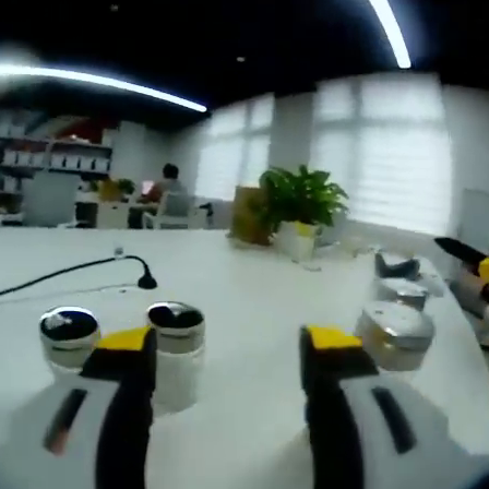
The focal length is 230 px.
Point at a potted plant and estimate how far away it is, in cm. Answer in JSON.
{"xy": [301, 203], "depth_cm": 85.2}
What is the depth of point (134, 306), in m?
0.318
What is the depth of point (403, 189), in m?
1.735
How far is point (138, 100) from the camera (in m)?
4.105
